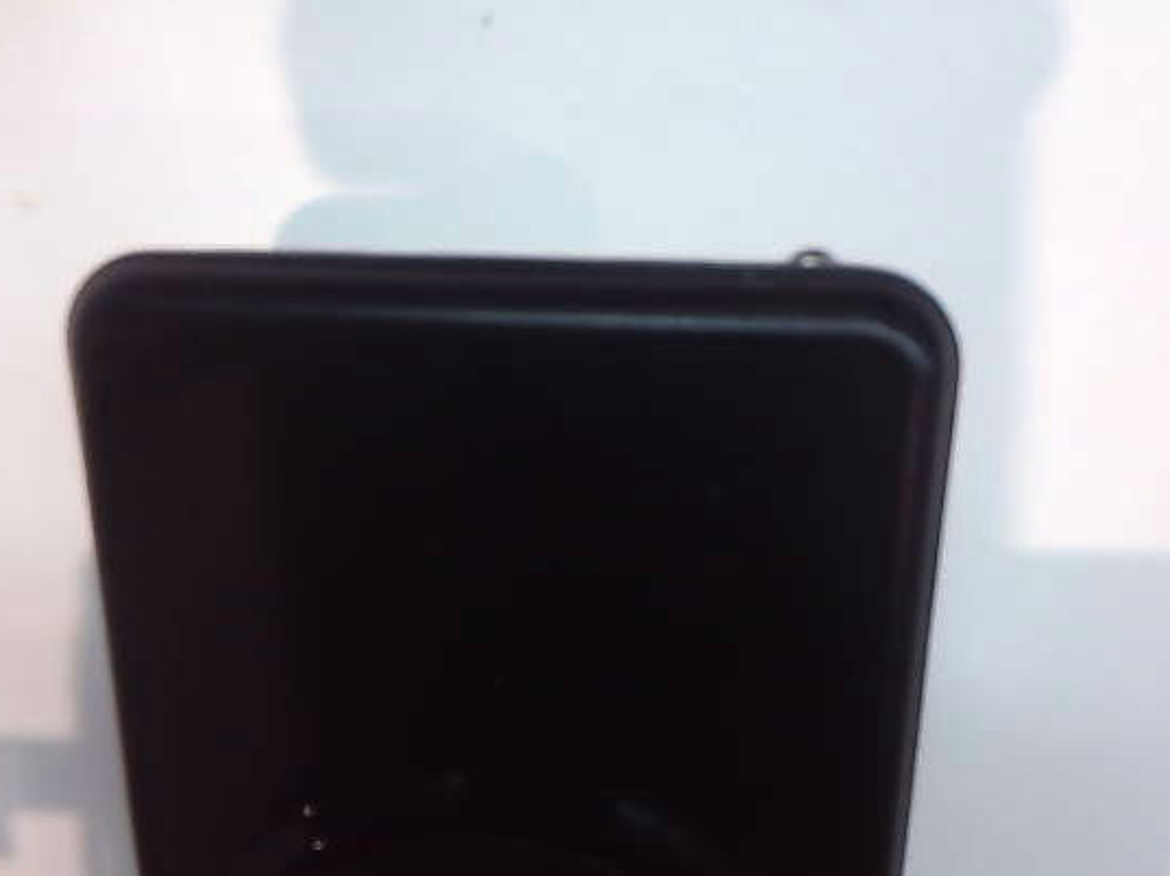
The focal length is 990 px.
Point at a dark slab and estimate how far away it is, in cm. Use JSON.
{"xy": [515, 615], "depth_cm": 7.6}
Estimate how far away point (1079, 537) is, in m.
0.119
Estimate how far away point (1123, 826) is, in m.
0.128
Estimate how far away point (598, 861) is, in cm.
7.7
